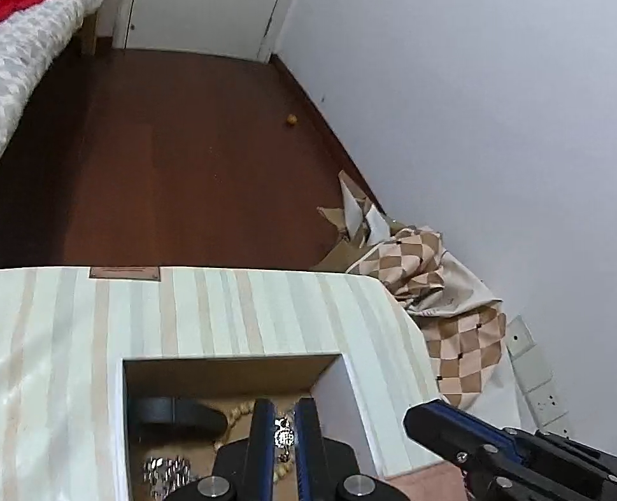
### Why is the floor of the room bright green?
The floor isn't green; it is a dark reddish brown.

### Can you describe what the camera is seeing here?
The gripper is reaching over an open box that holds a black band, a beaded loop and some shiny metal items, set on a striped surface. Behind it is a room with a dark reddish-brown floor, a pale wall and a white door. A checkered bag or cloth lies crumpled by the wall, and part of a bed shows on the left.

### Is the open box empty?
No, there are several items inside it.

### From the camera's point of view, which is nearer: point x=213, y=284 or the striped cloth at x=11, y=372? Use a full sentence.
Looking at point x=213, y=284 and the striped cloth at x=11, y=372, the camera sits closer to the striped cloth at x=11, y=372.

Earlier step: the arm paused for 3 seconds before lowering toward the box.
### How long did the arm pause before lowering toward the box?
It paused for 3 seconds.

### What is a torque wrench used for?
It is used to tighten a bolt or nut to a set amount of turning force.

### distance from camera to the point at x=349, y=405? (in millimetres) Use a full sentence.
Seen from the camera, the point at x=349, y=405 lies at a depth of 283 mm.

